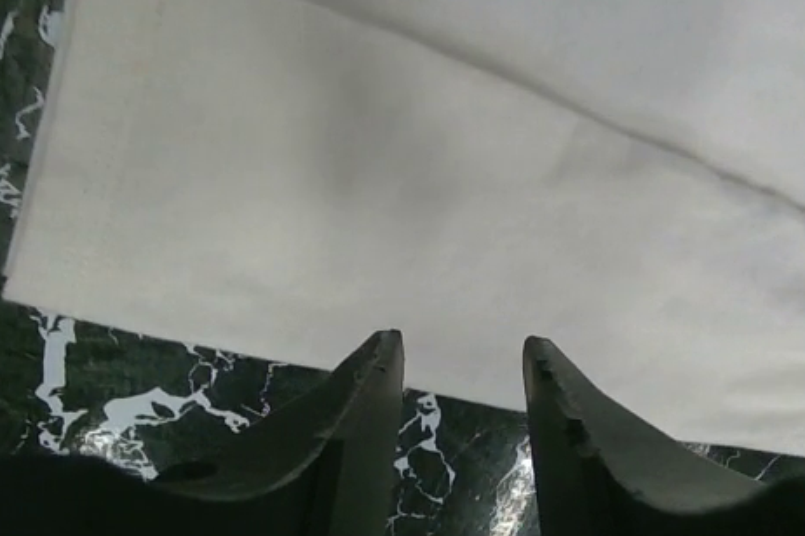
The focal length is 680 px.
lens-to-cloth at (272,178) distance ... 17.7 centimeters
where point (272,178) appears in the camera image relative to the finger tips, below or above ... above
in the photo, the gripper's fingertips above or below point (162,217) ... below
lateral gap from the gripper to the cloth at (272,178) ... left: 5.0 centimeters
